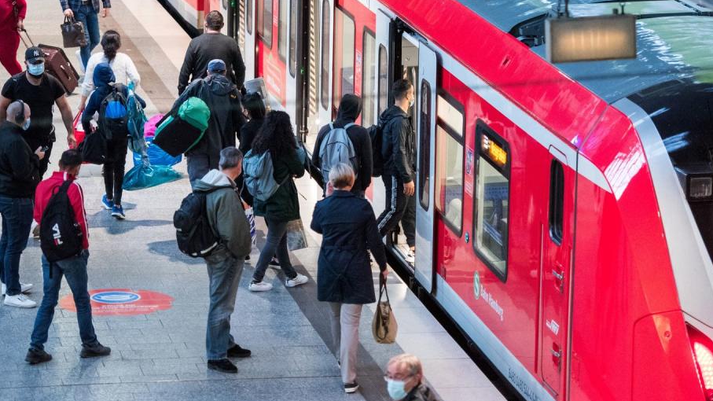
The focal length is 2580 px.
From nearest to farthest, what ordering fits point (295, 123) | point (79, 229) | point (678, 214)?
point (678, 214), point (79, 229), point (295, 123)

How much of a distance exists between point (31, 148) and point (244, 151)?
8.07ft

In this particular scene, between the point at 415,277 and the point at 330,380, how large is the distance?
3421 millimetres

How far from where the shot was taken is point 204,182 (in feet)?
55.0

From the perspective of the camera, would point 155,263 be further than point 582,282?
Yes

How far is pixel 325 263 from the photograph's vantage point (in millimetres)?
16474

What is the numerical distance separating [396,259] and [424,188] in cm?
283

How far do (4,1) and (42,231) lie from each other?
1393 centimetres

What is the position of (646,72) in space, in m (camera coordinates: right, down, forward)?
(1.57, -0.69, 13.96)

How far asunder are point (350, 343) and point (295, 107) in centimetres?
1156

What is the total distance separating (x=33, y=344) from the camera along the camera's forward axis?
1739 cm

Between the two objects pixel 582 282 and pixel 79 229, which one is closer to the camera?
pixel 582 282

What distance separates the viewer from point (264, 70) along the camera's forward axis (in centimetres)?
3128

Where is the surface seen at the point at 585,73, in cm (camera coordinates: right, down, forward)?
(130, -72, 1459)

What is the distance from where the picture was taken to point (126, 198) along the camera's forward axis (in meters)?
25.6

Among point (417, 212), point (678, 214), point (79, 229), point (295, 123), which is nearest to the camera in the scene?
point (678, 214)

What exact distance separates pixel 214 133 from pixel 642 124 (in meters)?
9.73

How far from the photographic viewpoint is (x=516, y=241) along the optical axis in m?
15.8

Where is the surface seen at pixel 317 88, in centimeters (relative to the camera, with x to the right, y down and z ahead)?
(-40, -115, 2649)

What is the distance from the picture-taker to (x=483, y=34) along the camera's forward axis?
17.2 meters

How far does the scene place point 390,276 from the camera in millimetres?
21495

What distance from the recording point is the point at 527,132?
50.9 feet

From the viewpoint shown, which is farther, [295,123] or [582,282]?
[295,123]
